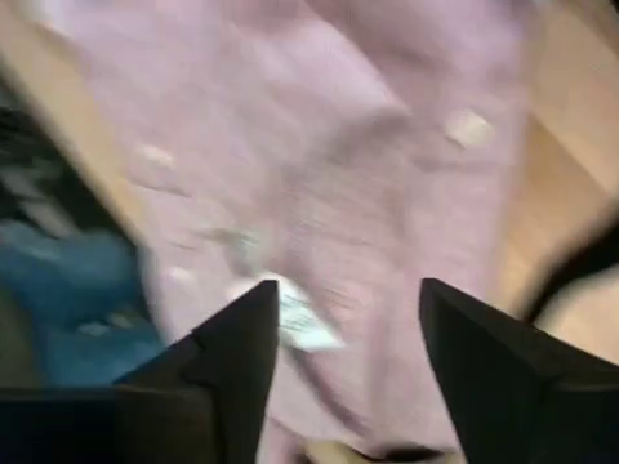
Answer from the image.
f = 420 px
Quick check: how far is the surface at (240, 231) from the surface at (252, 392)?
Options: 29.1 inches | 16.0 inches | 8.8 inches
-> 8.8 inches
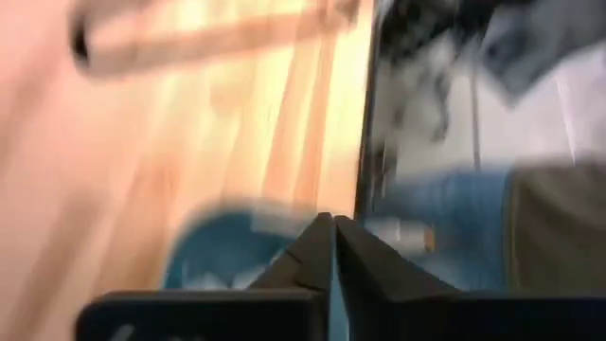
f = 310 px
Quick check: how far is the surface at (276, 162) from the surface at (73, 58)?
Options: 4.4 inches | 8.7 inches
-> 8.7 inches
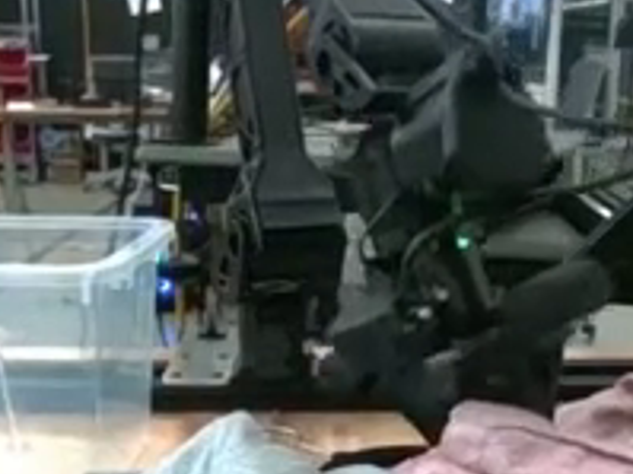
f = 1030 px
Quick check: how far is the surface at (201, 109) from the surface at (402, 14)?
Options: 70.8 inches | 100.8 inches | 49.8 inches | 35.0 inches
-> 35.0 inches
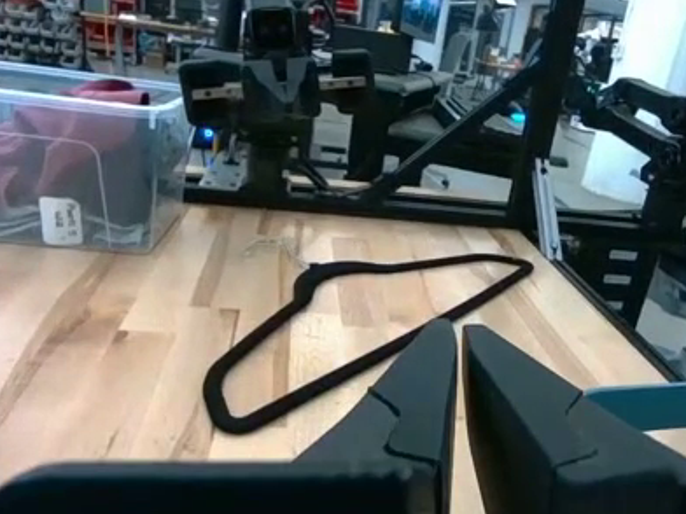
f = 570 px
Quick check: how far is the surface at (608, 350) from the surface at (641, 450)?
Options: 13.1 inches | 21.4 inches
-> 21.4 inches
